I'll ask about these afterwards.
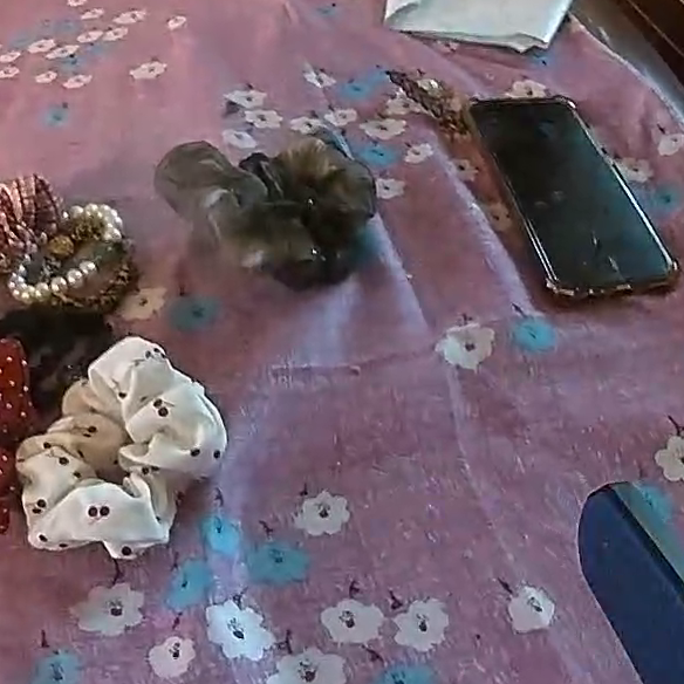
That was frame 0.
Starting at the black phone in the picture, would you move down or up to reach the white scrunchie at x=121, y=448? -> Down
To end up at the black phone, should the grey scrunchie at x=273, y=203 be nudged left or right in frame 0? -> Right
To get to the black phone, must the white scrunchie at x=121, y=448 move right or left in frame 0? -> Right
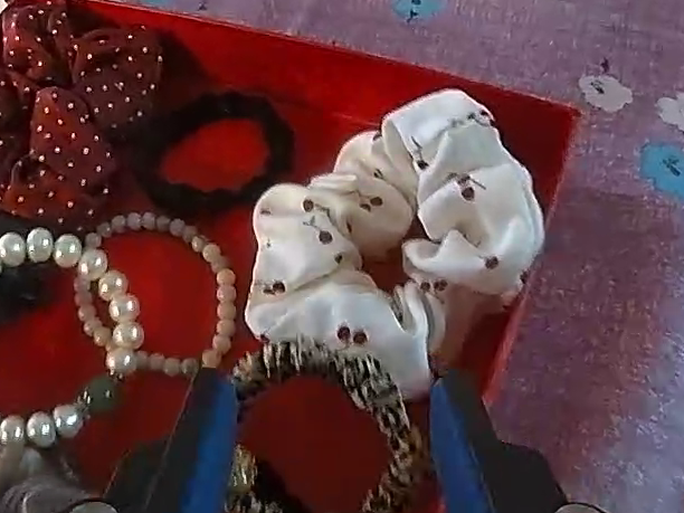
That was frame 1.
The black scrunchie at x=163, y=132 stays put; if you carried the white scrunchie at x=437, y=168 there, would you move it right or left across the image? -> Left
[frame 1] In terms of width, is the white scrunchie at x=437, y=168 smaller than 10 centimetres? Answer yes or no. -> Yes
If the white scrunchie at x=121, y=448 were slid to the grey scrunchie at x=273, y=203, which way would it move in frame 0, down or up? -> Up
